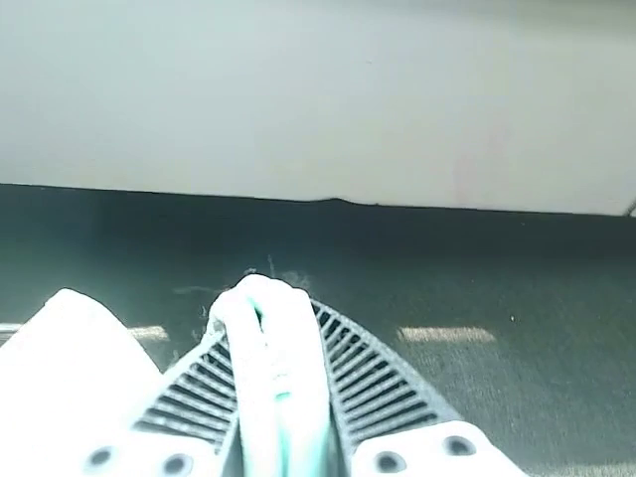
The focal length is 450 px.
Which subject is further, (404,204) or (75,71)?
(404,204)

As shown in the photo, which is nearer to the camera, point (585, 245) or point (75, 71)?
point (75, 71)

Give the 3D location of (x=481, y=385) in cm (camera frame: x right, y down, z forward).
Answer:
(11.4, 11.0, 33.9)

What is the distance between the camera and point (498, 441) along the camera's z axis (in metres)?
0.307

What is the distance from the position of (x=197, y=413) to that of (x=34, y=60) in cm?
38.0

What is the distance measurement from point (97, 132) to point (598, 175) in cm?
52.7

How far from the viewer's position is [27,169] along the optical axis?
1.365 feet

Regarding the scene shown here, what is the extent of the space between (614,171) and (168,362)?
1.671 feet

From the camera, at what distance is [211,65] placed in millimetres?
374

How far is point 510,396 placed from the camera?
0.336 metres

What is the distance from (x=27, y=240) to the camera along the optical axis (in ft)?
1.287

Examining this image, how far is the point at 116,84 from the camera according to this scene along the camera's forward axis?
375mm

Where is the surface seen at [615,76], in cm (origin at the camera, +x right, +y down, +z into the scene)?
(27.8, -15.9, 43.8)

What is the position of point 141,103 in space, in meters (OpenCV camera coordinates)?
(-0.163, -0.117, 0.388)

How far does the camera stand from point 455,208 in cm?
51.5

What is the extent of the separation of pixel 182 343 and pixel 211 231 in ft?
0.414

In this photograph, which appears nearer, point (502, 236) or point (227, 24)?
point (227, 24)

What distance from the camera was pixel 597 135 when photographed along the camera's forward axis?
483 mm

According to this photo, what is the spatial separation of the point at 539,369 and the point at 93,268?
1.226ft

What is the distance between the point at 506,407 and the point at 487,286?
122 millimetres

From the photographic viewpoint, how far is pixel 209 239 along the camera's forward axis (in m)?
0.421
